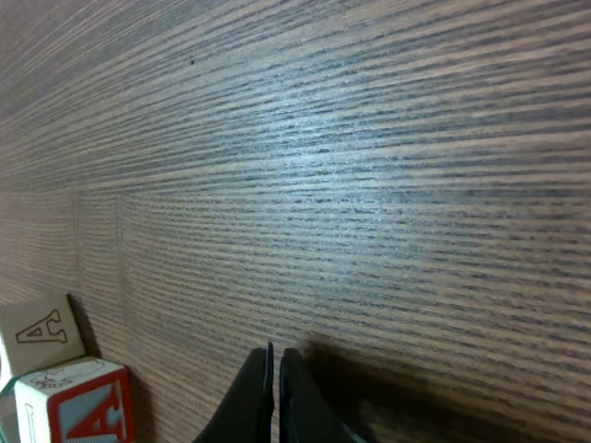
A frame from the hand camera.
Give the depth of point (261, 292) relative to the camera. In meters, please. Format: JSON
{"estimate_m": 0.106}
Is the distance from the camera to point (351, 166) smaller than the distance from the camera to point (177, 87)? Format: JSON
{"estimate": true}
I wonder if point (54, 39) is further away from the camera than point (340, 174). Format: JSON
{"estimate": true}
Need depth of point (334, 170) from the camera. In meters, please. Format: JSON
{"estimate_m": 0.090}
How far does point (12, 164) lie from the point of view of this shot (meters)? Format: JSON
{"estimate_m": 0.209}
dist point (177, 87) to point (261, 292) (meters)? Format: JSON
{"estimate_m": 0.067}
